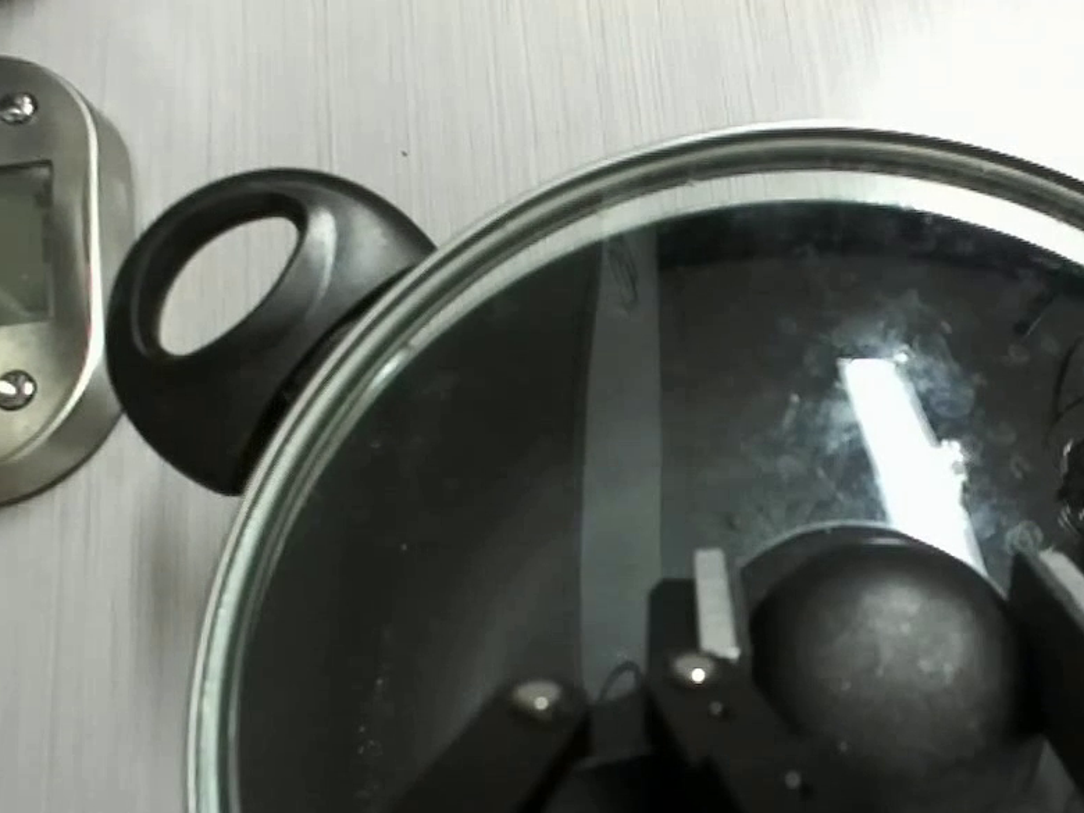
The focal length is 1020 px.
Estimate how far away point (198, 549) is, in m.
0.349
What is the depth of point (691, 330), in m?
0.231
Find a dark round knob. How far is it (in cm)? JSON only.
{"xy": [887, 646], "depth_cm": 15.8}
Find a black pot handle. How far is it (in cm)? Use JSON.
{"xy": [359, 259], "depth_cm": 25.3}
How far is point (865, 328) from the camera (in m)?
0.230
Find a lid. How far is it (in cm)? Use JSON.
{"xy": [463, 460], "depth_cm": 22.5}
